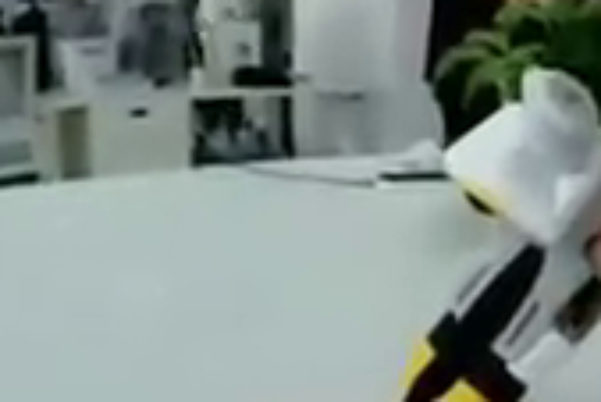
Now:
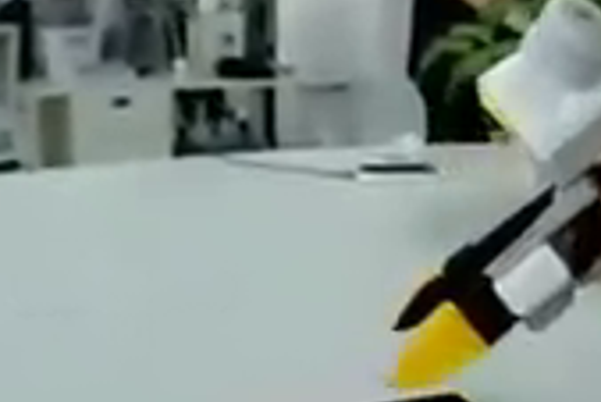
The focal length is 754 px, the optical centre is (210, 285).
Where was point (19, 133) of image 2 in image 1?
[38, 144]
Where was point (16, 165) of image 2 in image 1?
[35, 177]
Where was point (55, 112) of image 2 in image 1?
[73, 123]
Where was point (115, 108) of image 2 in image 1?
[133, 119]
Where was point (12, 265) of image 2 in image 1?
[32, 277]
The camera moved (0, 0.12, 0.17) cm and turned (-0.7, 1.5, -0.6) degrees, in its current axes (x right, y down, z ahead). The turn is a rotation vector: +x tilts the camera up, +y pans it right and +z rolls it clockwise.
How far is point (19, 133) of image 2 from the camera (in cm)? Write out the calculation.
In image 1: (38, 144)
Lens distortion: too large to triangulate
Depth by eye ≈ 258.1 cm
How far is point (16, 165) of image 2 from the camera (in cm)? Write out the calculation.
In image 1: (35, 177)
Lens distortion: too large to triangulate
Depth by eye ≈ 259.5 cm
